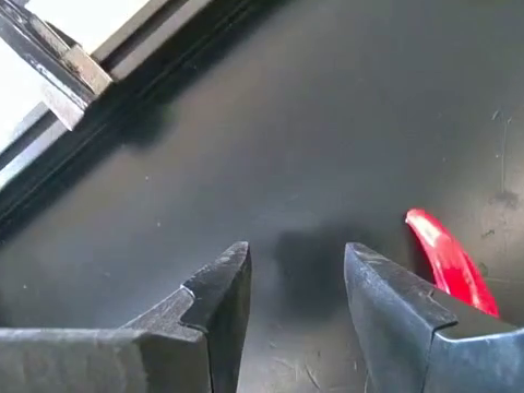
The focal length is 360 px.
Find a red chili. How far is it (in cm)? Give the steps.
Pixel: (451, 265)
Opposite edges: (433, 277), (468, 254)
Size in the image = sqrt((468 - 433)^2 + (277 - 254)^2) = 42 px
Physical size ≈ 1.2 cm
Depth = focal length * physical size / size in the image = 360 * 1.2 / 42 = 10.3 cm
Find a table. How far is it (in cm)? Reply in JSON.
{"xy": [50, 164], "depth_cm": 15.2}
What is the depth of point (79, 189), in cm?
15.7
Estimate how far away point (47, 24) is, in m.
0.140
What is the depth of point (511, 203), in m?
0.114
